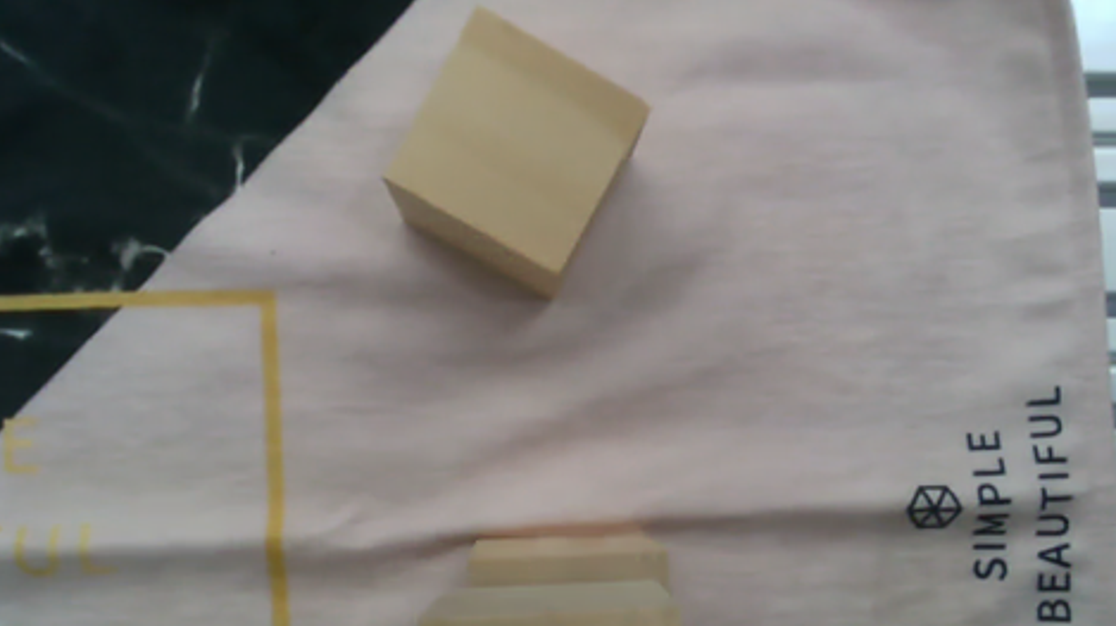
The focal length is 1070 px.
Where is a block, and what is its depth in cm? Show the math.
Location: (522, 139)
Edges: (425, 105), (601, 199)
Apparent span = √((601 − 425)² + (199 − 105)²) = 200 px
True span ≈ 5.9 cm
Depth = focal length × true span ÷ apparent span = 1070 × 5.9 ÷ 200 = 31.6 cm
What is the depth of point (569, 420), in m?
0.375
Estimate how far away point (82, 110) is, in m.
0.371
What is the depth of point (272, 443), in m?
0.371
